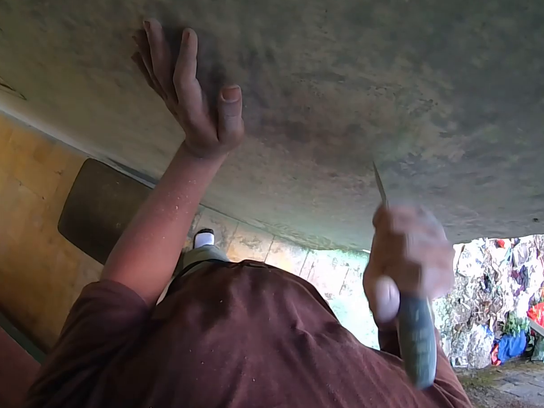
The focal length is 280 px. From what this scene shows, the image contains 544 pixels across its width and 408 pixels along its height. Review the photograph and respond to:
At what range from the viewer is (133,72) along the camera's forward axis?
0.881 feet

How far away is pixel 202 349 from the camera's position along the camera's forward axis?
0.21 meters

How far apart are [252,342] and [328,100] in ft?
0.75

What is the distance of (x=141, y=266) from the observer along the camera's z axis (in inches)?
11.67

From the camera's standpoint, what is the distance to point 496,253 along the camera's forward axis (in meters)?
1.63

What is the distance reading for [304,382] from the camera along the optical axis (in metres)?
0.20

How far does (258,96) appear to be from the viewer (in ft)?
0.78

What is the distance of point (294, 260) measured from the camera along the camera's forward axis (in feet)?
4.89

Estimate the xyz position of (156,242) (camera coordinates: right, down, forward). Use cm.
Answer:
(-13.5, 4.6, 29.9)

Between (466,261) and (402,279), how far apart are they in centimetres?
190.1

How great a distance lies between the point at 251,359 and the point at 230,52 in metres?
0.26

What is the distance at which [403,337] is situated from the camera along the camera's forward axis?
15.5 cm

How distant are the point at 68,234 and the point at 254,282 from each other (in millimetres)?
1098

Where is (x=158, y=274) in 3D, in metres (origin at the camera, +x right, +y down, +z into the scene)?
(-0.139, 0.087, 0.310)

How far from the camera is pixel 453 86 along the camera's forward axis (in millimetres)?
130

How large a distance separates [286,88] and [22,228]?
6.579ft

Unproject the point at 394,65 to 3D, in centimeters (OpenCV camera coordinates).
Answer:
(7.5, -8.4, 14.0)
